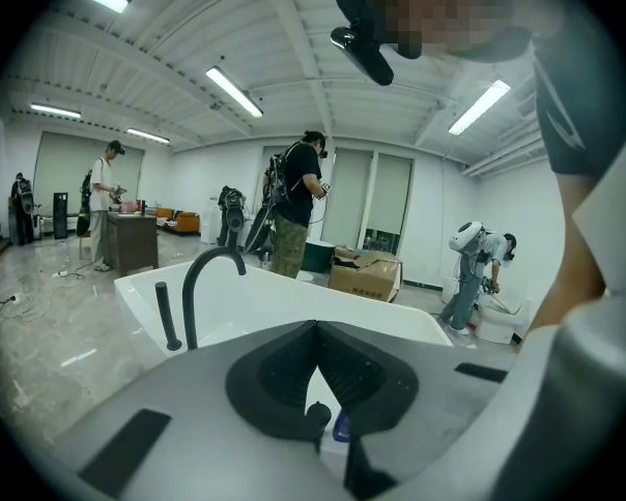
### Which of the spot at (238, 174) or the curved black faucet at (189, 300) is the shorter distance from the camera?
A) the curved black faucet at (189, 300)
B) the spot at (238, 174)
A

### What's the camera depth reading for the brown cardboard box at (365, 274)?
A) 11 ft
B) 6 ft
B

### Which sits in front relative to the camera, the spot at (324, 293) or the spot at (376, 283)?
A) the spot at (324, 293)
B) the spot at (376, 283)
A

### Not the pixel distance, the real one: how far is the brown cardboard box at (365, 274) from the curved black faucet at (189, 300)?
A) 10 ft
B) 6 ft
B

### depth from camera for the spot at (301, 184)
Use feet. A rough figure will do.
4 ft

### Let me know the depth of the spot at (380, 148).
A) 1 ft
B) 9 ft
C) 5 ft
D) 2 ft
B

